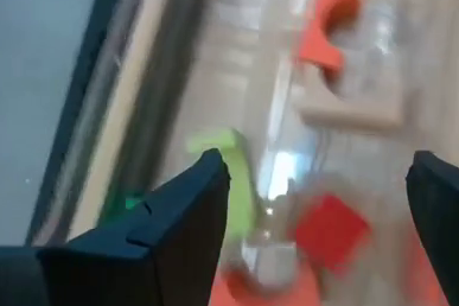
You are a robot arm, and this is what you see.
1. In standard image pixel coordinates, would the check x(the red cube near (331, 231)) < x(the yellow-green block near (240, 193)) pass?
No
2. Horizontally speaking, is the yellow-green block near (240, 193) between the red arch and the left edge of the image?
Yes
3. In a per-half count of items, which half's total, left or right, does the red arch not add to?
Left
